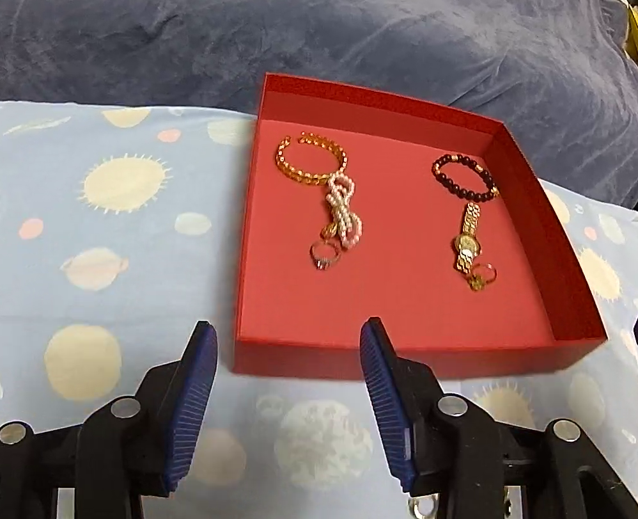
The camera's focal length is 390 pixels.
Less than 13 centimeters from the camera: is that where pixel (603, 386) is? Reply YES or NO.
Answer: NO
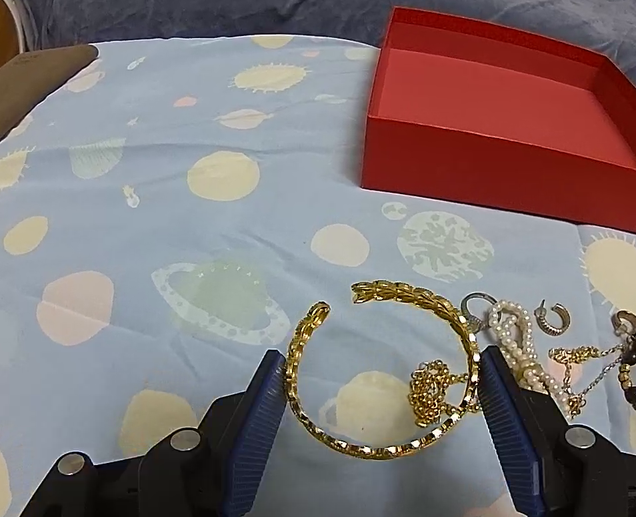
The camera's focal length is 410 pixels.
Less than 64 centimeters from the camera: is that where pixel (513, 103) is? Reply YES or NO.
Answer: YES
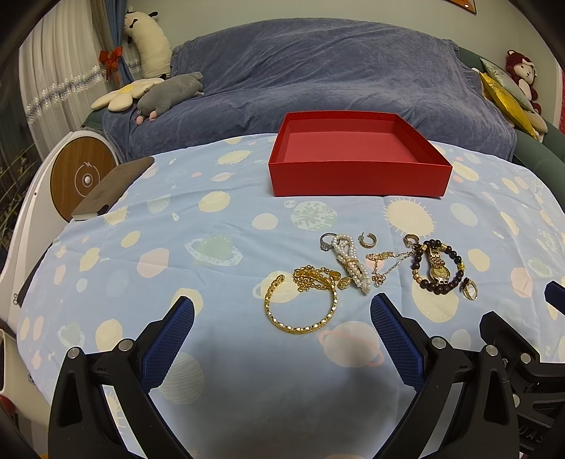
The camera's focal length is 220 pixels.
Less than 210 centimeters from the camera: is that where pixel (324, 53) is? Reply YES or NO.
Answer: YES
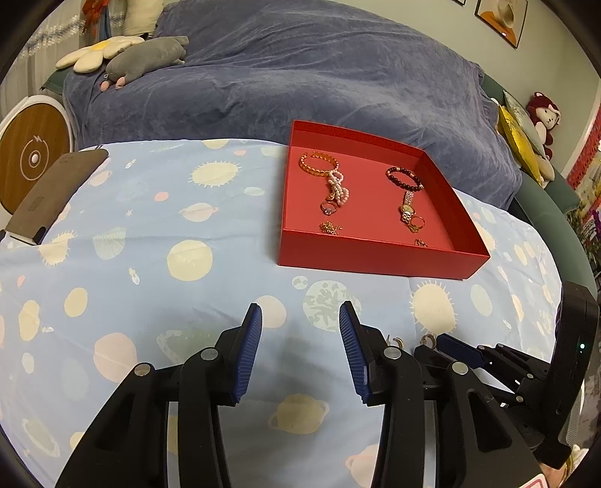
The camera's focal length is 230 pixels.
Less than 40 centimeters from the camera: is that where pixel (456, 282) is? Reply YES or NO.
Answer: YES
